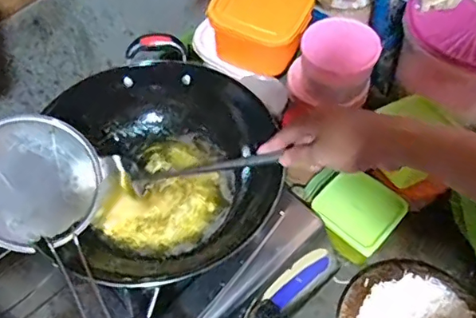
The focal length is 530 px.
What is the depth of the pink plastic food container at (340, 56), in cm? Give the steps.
Edges: (293, 61), (377, 61)
Actual span ≈ 12.7 cm
Span in the image = 377 - 293 = 84 px
Depth = focal length * actual span / span in the image = 530 * 12.7 / 84 = 80.1 cm
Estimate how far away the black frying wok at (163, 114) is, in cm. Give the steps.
Edges: (41, 112), (270, 114)
Actual span ≈ 28.9 cm
Span in the image = sqrt((270 - 41)^2 + (114 - 112)^2) = 229 px
Depth = focal length * actual span / span in the image = 530 * 28.9 / 229 = 66.9 cm
